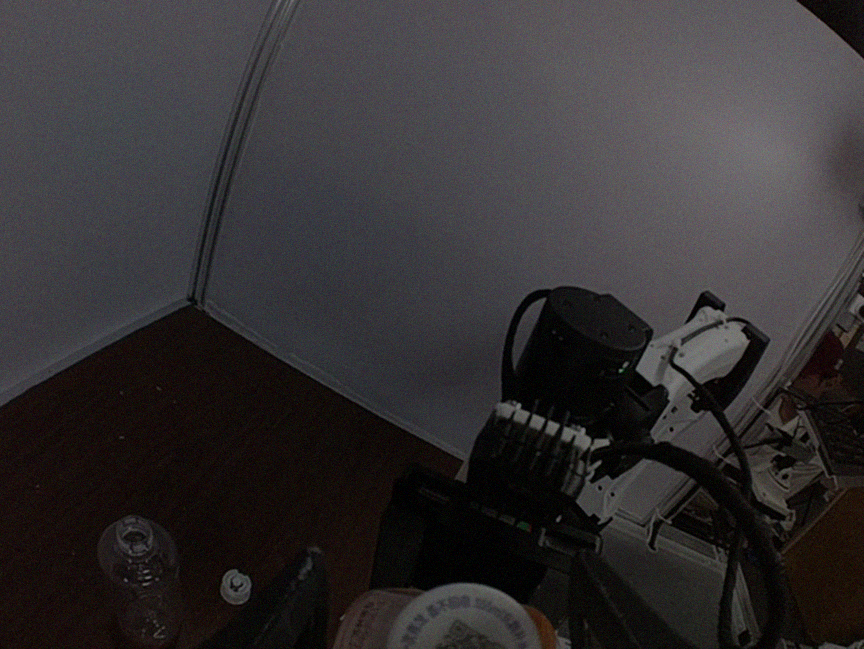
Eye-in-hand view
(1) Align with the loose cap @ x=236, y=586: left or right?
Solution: Left
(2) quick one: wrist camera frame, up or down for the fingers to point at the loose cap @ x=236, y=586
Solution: Down
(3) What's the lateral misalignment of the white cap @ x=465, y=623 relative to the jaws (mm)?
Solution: 3 mm right
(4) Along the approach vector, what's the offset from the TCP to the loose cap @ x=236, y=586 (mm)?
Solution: 184 mm
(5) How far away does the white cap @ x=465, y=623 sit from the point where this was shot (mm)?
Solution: 69 mm
